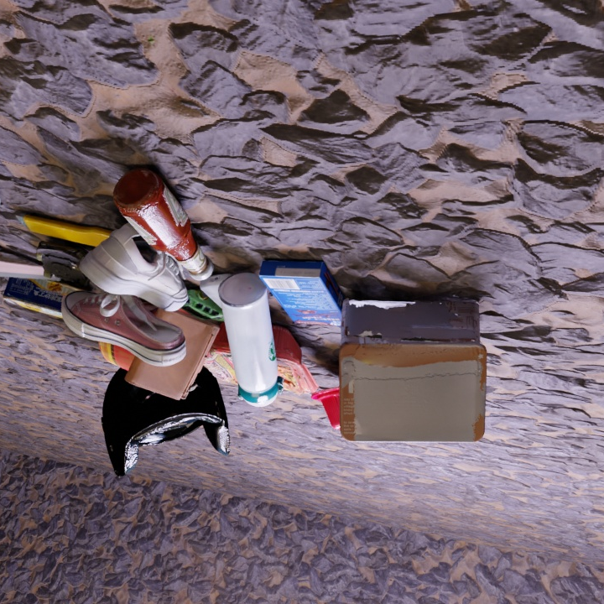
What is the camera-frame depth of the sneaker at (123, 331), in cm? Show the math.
Edges: (62, 298), (185, 347)
Real size across the view ~ 19.1 cm
Apparent size = sqrt((185 - 62)**2 + (347 - 298)**2) = 132 px
Focal length ~ 770 px
Depth = focal length * real size / apparent size = 770 * 19.1 / 132 = 111.4 cm
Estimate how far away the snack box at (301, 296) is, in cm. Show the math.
Edges: (269, 290), (340, 291)
Real size across the view ~ 9.8 cm
Apparent size = sqrt((340 - 269)**2 + (291 - 290)**2) = 71 px
Depth = focal length * real size / apparent size = 770 * 9.8 / 71 = 106.3 cm
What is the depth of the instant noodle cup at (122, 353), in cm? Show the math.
Edges: (99, 345), (185, 345)
Real size across the view ~ 14.1 cm
Apparent size = 185 - 99 = 86 px
Depth = focal length * real size / apparent size = 770 * 14.1 / 86 = 126.2 cm
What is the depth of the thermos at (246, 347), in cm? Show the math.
Edges: (240, 272), (260, 406)
Real size across the view ~ 19.6 cm
Apparent size = sqrt((260 - 240)**2 + (406 - 272)**2) = 135 px
Depth = focal length * real size / apparent size = 770 * 19.6 / 135 = 111.8 cm
